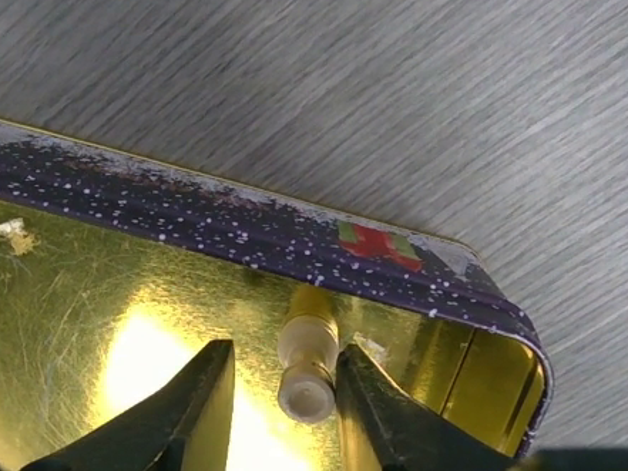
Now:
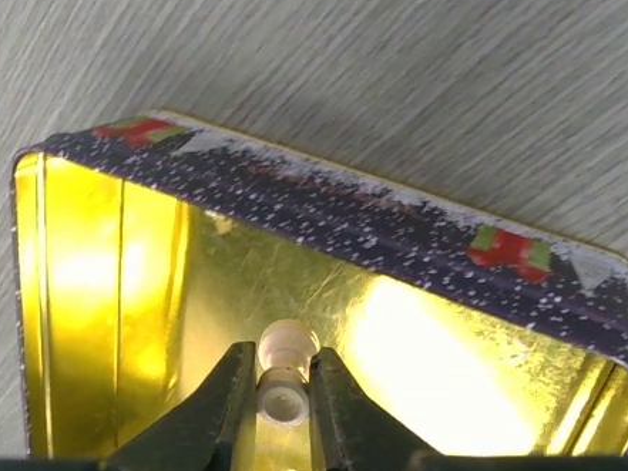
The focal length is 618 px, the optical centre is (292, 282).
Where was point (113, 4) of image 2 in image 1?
out of view
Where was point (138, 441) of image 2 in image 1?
on the gripper
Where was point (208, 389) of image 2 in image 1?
on the gripper
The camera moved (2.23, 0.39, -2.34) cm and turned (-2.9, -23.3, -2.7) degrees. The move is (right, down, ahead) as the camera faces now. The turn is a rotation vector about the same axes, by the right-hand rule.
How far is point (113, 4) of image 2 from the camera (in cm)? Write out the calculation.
In image 1: out of view, so can't triangulate
Depth ≈ 19.8 cm
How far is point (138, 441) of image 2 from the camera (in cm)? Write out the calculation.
In image 1: it moves with the camera, so can't triangulate
Depth ≈ 8.7 cm
